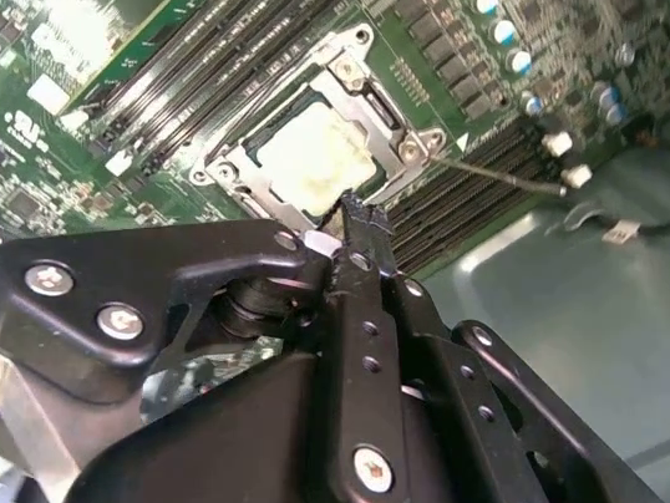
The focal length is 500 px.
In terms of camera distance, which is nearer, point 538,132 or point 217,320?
point 217,320

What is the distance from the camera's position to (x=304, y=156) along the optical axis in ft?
0.71

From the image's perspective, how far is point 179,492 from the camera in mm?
55

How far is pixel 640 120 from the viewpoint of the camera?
0.743ft

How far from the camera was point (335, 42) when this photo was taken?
0.20m

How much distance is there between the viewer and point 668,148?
8.44 inches

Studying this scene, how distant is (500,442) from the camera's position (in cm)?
7.8

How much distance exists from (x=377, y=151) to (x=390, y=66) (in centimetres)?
3.5

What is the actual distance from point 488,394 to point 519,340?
12.7 cm

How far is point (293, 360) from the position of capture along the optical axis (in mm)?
85

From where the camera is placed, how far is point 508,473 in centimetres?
7.2

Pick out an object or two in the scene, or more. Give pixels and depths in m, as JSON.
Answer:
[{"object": "cpu", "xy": [316, 159], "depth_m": 0.218}, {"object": "thin metal locking lever", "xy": [485, 173], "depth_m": 0.235}]

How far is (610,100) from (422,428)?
191 mm

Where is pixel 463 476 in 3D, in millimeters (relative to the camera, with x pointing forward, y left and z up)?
(74, -19, -34)

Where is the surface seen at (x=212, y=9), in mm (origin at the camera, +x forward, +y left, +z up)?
(188, 47, 93)

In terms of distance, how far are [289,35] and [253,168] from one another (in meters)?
0.06

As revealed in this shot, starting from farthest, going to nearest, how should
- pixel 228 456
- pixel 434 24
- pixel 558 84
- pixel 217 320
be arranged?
pixel 558 84
pixel 434 24
pixel 217 320
pixel 228 456

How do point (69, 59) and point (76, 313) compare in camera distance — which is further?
point (69, 59)
